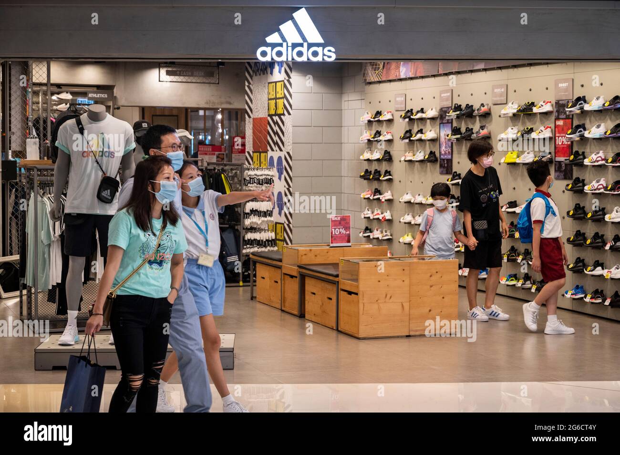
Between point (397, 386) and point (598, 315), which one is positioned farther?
point (598, 315)

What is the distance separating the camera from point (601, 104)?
27.9 ft

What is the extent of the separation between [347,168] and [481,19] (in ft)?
25.4

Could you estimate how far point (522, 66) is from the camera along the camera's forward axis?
975cm

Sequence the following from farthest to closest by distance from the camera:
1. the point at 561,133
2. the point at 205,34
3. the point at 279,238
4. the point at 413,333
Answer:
1. the point at 279,238
2. the point at 561,133
3. the point at 413,333
4. the point at 205,34

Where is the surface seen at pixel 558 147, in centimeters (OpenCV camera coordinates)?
(290, -93, 920)

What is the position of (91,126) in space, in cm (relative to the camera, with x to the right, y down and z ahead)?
(-181, -84, 654)

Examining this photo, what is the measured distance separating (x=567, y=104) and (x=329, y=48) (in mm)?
4475

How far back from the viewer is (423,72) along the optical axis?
458 inches

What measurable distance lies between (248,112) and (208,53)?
7.55 m

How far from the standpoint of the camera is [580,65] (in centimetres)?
887

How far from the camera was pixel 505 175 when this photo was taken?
10117 mm

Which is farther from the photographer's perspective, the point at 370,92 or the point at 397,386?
the point at 370,92

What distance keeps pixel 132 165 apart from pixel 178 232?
8.74 ft

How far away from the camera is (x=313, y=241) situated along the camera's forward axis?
1275 centimetres

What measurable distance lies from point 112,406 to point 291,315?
483cm

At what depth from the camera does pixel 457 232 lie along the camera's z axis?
27.1 ft

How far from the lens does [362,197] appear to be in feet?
43.3

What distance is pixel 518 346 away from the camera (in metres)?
7.13

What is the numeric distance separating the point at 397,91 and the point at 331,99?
1.28 m

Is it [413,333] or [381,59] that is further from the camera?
[413,333]

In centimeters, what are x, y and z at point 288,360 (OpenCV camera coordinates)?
(-18, 111, 654)
